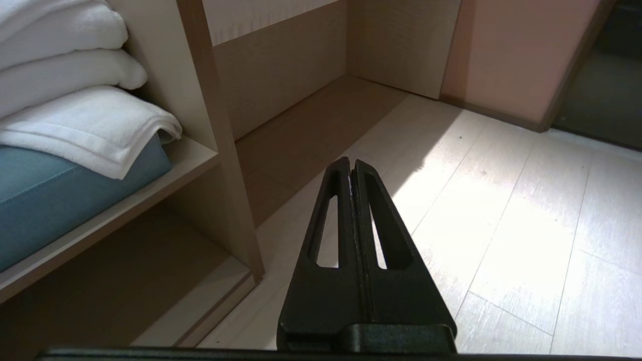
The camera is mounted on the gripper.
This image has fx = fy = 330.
**Is the distance from the camera to point column 524, row 216 smaller than the distance from the camera to point column 424, row 166?**
yes

**For this image, determine the depth of the pale floor at column 526, row 226. Give it in centimetres. No need to be exact. Answer in a sentence.**
The range from the camera to the pale floor at column 526, row 226 is 95 centimetres.

**Hey, which is nearer the camera, point column 50, row 289 or point column 196, row 166? Answer in a sentence.**
Point column 50, row 289 and point column 196, row 166 differ in depth, and the closer of them is point column 196, row 166.

**Along the viewing direction, how far away is point column 403, row 99 (centimetres)? No need to be exact. Tell me briefly.**
The depth of point column 403, row 99 is 147 centimetres.

